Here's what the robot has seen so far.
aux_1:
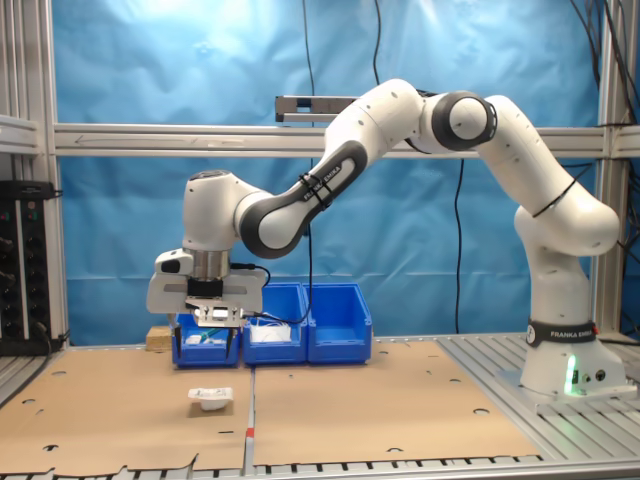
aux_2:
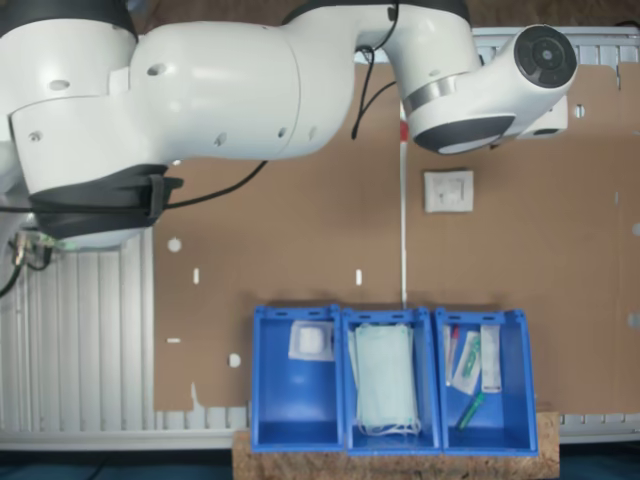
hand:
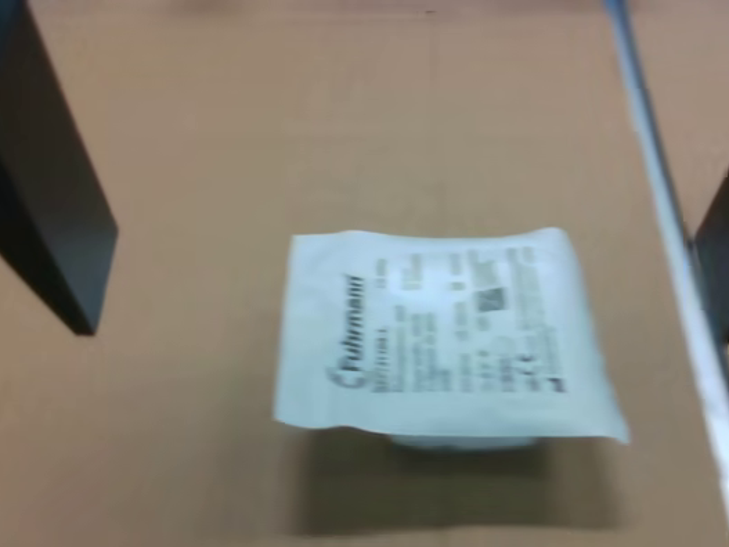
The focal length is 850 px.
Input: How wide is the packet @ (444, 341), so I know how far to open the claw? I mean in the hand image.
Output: I'd put it at 8.6 cm.
